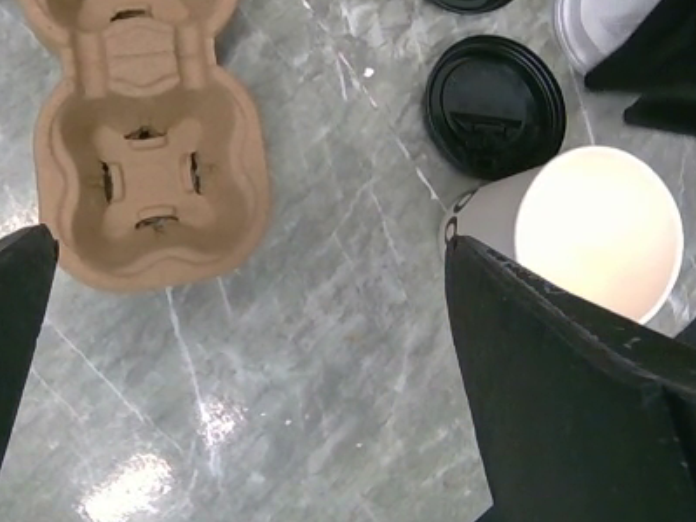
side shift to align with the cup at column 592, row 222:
right: 16 centimetres
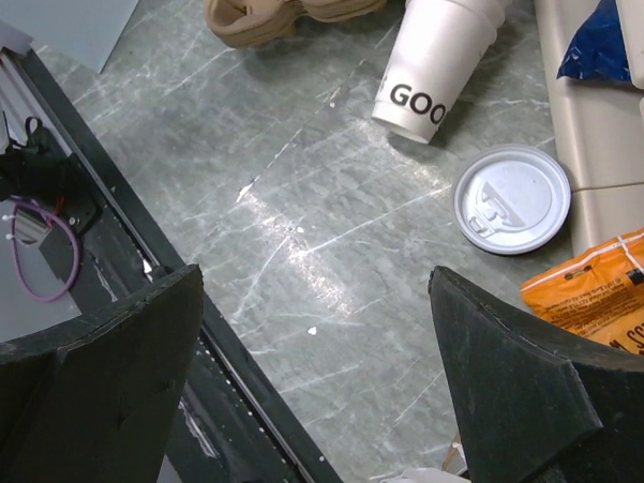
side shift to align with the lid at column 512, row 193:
right: 16 centimetres
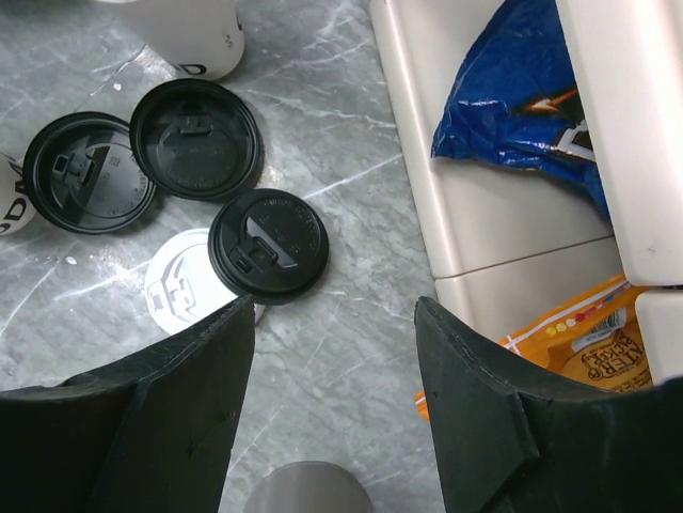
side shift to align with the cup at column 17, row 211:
left: 24 centimetres
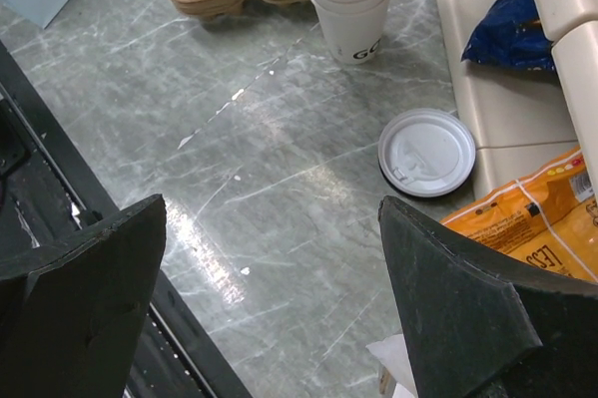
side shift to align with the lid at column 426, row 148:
right: 15 centimetres
